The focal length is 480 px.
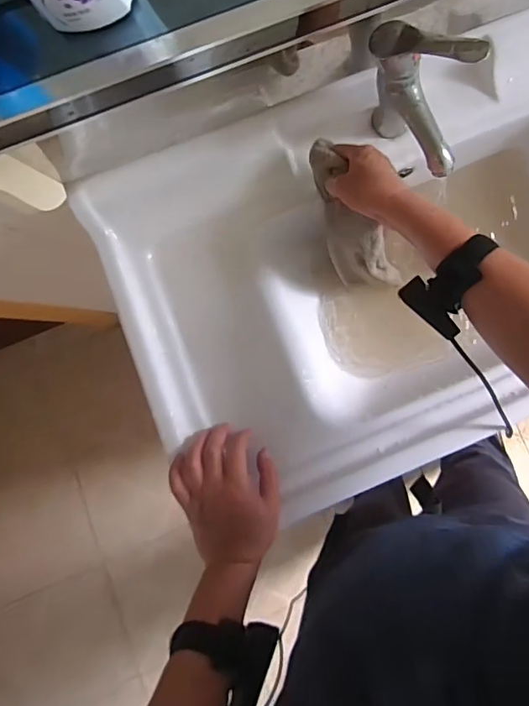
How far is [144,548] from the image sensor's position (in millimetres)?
1462

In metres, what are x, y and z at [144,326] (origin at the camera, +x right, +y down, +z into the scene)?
(-0.136, -0.041, 0.627)

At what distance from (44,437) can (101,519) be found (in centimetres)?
28.0

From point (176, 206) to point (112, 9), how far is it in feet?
1.061

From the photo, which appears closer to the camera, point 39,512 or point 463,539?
point 463,539

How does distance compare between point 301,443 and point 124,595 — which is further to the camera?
point 124,595

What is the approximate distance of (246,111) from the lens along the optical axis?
1.829 feet

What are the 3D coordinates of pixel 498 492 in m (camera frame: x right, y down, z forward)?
(0.354, 0.202, 0.720)

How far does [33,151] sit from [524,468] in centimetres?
99.6

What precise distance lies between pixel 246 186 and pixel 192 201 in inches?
2.74

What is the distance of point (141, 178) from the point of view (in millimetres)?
601

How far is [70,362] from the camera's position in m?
1.577

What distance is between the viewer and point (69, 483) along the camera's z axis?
1.582 metres

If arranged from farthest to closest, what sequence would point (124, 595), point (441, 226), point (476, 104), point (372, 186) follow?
point (124, 595) → point (476, 104) → point (372, 186) → point (441, 226)

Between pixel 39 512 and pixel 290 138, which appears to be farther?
pixel 39 512

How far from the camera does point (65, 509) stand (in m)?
1.591

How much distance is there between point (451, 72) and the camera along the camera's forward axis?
0.534 meters

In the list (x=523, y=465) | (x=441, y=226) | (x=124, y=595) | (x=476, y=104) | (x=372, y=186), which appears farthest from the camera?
(x=124, y=595)

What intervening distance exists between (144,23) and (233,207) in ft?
0.991

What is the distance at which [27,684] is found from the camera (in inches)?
62.33

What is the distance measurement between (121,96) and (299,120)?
29.5cm

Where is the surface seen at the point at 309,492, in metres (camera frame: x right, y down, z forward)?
(0.061, 0.154, 0.608)

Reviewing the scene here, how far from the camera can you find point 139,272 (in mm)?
631
